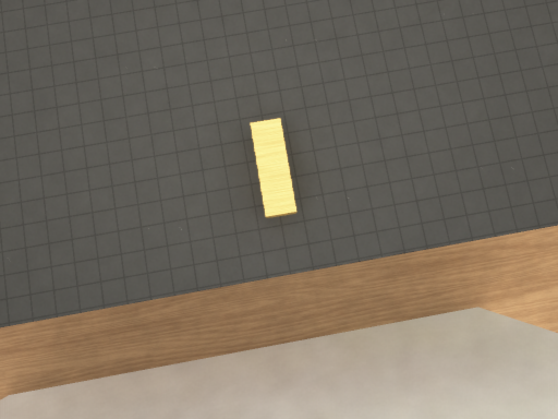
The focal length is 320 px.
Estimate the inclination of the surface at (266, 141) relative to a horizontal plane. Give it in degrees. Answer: 0
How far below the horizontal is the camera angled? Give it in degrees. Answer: 84
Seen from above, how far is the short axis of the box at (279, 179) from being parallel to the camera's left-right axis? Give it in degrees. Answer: 11
